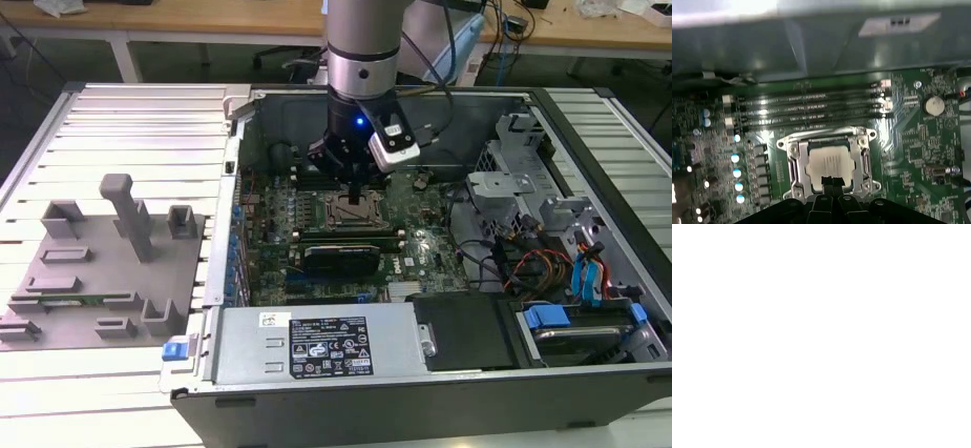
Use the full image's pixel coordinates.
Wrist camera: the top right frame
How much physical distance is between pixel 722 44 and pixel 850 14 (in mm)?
64

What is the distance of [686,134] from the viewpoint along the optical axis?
18.6 cm

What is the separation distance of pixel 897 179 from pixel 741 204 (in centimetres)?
16.7

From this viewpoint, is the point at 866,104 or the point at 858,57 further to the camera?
the point at 866,104

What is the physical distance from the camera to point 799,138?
0.613 feet

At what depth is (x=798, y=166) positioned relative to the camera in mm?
186

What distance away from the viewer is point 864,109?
0.189 m

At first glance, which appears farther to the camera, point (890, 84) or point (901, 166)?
point (901, 166)

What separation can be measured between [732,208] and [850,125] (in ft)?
0.493

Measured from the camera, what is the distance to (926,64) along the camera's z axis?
0.181 metres

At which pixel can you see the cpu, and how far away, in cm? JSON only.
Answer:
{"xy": [830, 166], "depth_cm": 18.5}

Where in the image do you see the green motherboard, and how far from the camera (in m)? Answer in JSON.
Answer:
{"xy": [915, 144], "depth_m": 0.196}

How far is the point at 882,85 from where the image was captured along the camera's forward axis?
175mm

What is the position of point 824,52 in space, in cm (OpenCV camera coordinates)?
(0.2, -3.8, 11.2)

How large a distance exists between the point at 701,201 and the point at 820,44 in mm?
200

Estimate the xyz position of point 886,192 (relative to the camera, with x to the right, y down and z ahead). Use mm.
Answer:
(70, 84, 197)

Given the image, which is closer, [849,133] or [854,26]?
[854,26]

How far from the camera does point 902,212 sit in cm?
9.7

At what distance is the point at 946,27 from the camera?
3.46 inches
